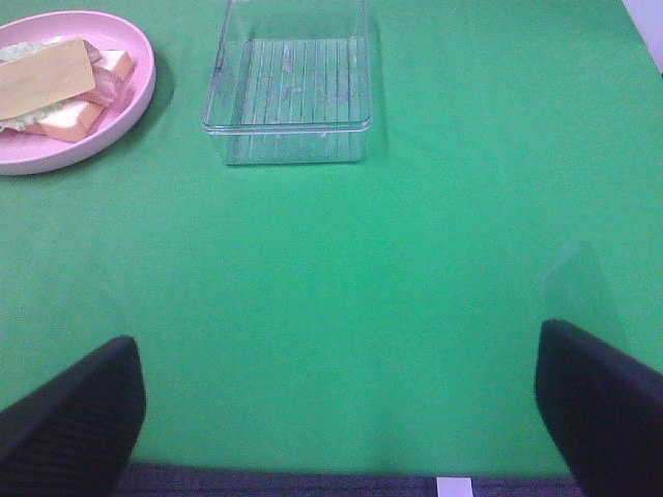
Distance from the fingertips to the plate seen at (x=26, y=154): 42.8 cm.
